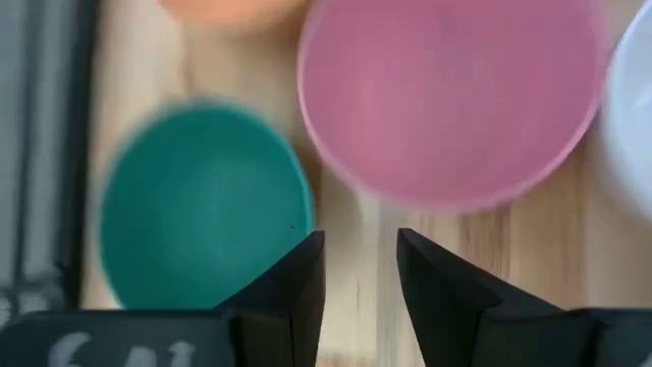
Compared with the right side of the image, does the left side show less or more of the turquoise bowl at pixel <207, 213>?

More.

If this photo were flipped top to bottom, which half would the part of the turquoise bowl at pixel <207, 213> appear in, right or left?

Left.

